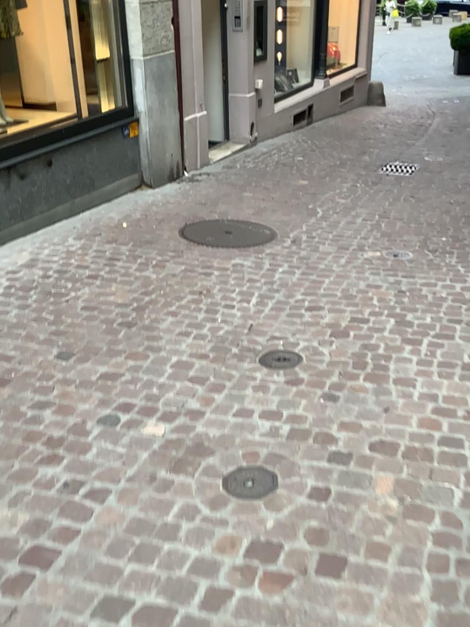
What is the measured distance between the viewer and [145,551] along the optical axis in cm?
218

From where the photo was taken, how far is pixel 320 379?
3.15m

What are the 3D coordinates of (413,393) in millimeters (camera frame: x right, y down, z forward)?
(740, 332, 2990)

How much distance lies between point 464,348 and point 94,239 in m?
2.67

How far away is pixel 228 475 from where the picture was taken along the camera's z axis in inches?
99.8

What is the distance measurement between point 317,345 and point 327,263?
1.24m

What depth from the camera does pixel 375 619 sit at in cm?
190

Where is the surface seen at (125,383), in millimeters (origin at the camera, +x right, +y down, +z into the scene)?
(-471, 300, 3153)

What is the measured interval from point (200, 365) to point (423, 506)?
4.28 feet

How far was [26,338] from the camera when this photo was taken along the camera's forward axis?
140 inches

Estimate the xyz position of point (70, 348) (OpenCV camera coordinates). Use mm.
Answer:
(-770, 166, 3447)

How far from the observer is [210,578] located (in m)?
2.06

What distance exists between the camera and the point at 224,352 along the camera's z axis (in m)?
3.43

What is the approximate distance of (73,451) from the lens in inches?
105

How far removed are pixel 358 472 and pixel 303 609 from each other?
2.17ft

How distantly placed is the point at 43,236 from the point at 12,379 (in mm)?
2008

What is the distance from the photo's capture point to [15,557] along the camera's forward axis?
84.6 inches
